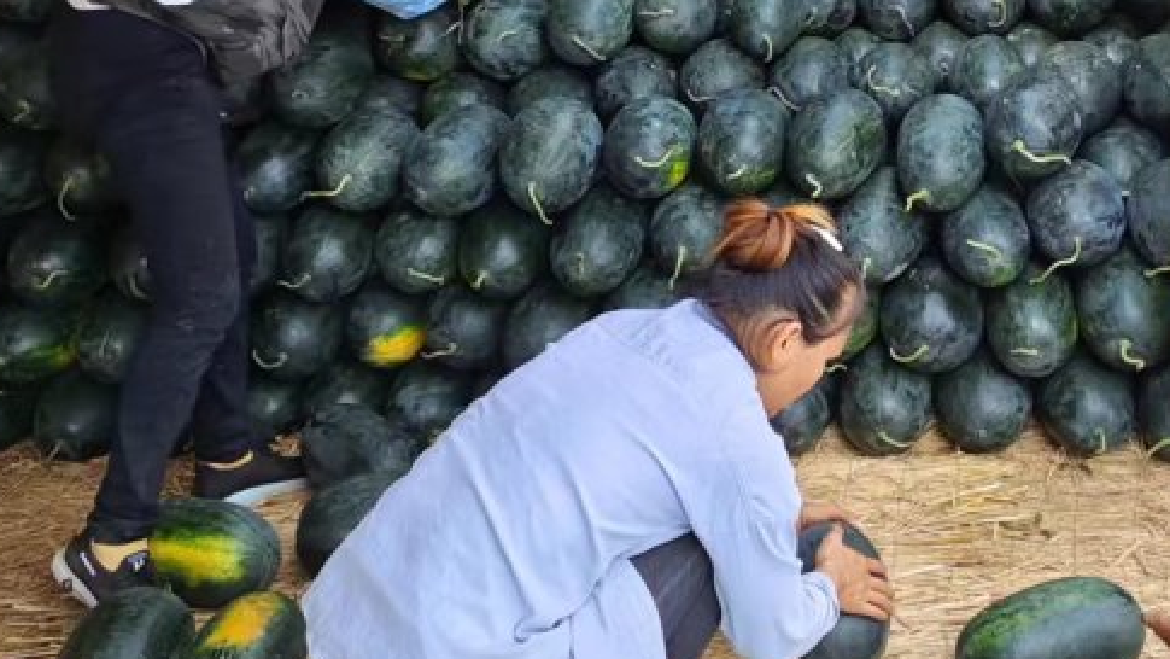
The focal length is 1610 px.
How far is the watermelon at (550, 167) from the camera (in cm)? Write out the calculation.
Endpoints: (550, 93), (550, 225)
True size ≈ 34.5 cm
Size in pixels = 225 - 93 = 132 px
Depth = focal length · true size / size in pixels = 1610 · 34.5 / 132 = 420.8 cm
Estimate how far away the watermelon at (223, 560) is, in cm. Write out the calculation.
Endpoints: (150, 553), (282, 553)
True size ≈ 29.4 cm
Size in pixels = 282 - 150 = 132 px
Depth = focal length · true size / size in pixels = 1610 · 29.4 / 132 = 358.6 cm
